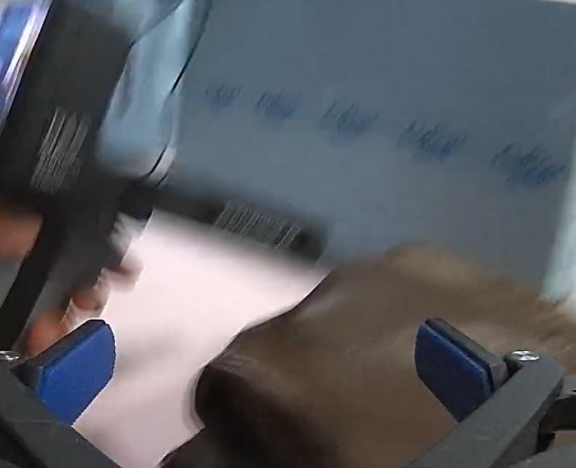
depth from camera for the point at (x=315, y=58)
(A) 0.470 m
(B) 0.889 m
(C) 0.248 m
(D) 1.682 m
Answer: (A) 0.470 m
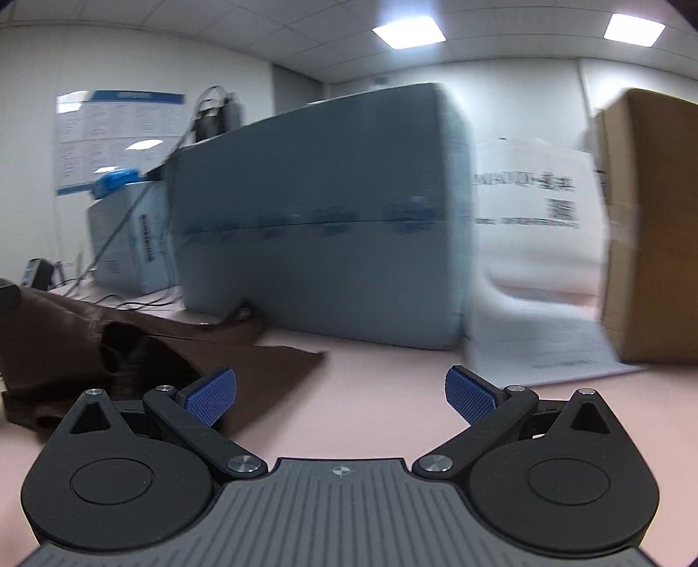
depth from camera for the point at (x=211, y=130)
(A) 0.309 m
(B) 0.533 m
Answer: (B) 0.533 m
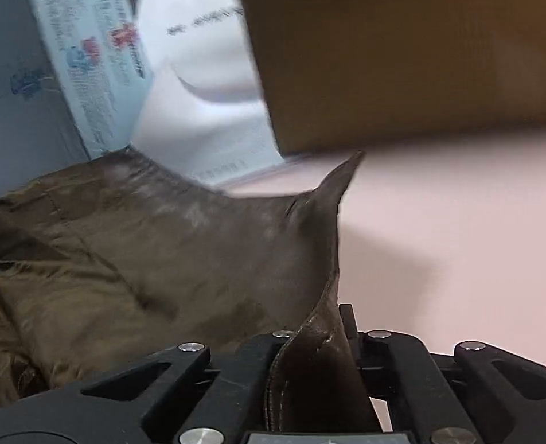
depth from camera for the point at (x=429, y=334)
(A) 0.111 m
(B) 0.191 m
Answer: (B) 0.191 m
